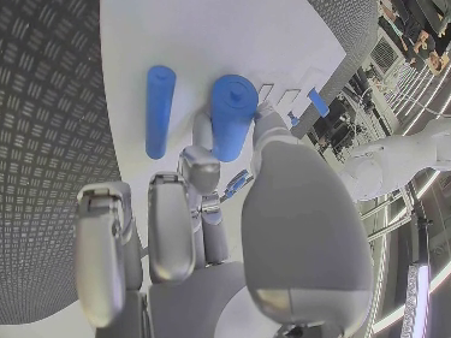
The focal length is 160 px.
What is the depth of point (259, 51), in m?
0.114
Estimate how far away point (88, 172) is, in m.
0.088
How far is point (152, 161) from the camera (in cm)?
13.0
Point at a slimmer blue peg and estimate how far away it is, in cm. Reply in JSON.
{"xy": [160, 110], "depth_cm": 7.4}
